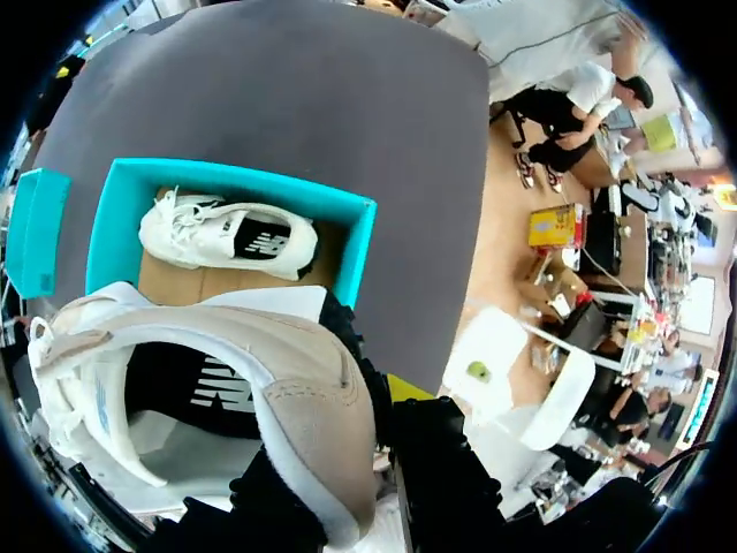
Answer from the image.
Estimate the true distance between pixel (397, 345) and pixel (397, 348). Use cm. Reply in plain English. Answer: Around 0.6 cm, point to point.
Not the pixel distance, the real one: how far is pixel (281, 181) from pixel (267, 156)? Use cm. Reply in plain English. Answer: Around 17.5 cm, point to point.
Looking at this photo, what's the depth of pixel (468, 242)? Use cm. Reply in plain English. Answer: Approximately 42.3 cm.
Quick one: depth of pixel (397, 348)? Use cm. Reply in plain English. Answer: The camera is 40.8 cm from pixel (397, 348).
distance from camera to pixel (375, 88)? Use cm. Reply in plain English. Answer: Maybe 36.3 cm.
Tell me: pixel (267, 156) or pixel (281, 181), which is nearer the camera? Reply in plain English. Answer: Pretty sure it's pixel (281, 181).
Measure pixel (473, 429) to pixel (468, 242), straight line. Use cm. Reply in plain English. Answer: Around 162.6 cm, point to point.
